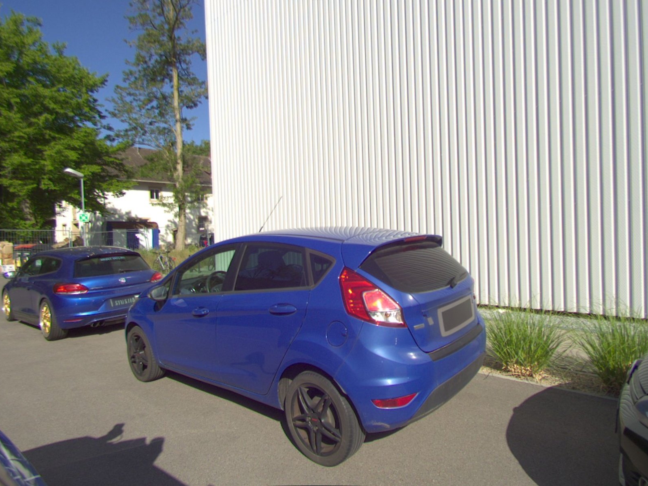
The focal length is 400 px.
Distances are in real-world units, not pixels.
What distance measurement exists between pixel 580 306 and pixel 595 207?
1.35m

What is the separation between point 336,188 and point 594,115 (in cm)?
449

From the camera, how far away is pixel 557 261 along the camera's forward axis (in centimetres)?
569

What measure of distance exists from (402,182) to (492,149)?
161 centimetres

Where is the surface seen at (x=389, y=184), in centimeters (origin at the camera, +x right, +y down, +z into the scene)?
(122, -106, 752)

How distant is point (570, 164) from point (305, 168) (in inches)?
200

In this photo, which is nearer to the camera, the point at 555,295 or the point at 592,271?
the point at 555,295

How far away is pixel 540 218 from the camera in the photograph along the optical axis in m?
5.82

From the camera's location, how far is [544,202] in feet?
19.0

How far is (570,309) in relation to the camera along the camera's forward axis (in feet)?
18.3

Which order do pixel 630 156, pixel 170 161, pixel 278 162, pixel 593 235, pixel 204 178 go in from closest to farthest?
pixel 630 156
pixel 593 235
pixel 278 162
pixel 170 161
pixel 204 178

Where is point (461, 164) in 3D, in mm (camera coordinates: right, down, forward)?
(2226, -1230, 6529)

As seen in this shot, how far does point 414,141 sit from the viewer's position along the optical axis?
7119 millimetres

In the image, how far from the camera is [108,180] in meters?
24.5

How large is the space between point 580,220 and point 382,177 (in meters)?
3.31

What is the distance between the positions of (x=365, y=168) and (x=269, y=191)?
2.86 meters

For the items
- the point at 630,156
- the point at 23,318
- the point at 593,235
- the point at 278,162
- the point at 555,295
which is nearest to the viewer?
the point at 555,295

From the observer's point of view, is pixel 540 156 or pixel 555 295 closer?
pixel 555 295

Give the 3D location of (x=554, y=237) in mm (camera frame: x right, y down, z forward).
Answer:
(3246, -77, 5731)

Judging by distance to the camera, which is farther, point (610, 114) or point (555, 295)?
point (610, 114)

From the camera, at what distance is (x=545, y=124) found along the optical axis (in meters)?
5.70

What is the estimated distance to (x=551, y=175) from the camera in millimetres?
5793

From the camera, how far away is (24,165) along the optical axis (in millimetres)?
20136
